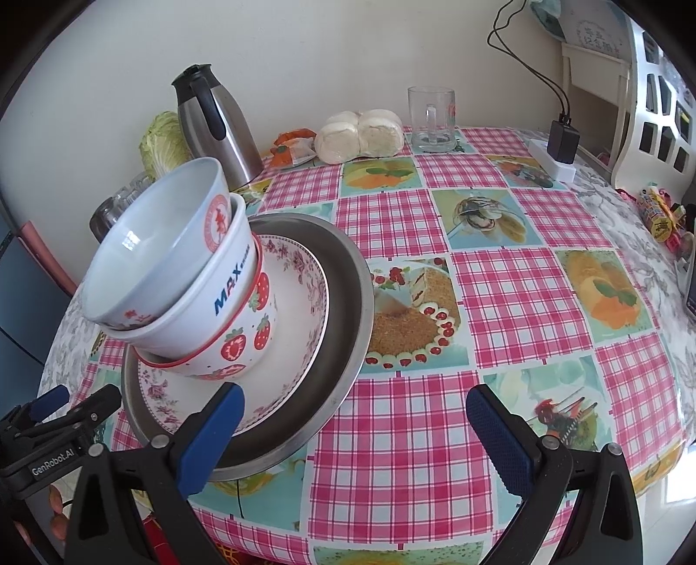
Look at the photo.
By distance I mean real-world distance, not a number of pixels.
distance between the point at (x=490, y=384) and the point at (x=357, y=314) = 113 millimeters.
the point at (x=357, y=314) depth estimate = 161 millimeters.
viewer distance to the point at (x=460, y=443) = 154 millimeters.
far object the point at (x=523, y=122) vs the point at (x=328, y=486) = The point at (x=523, y=122).
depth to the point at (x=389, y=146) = 377 millimeters.
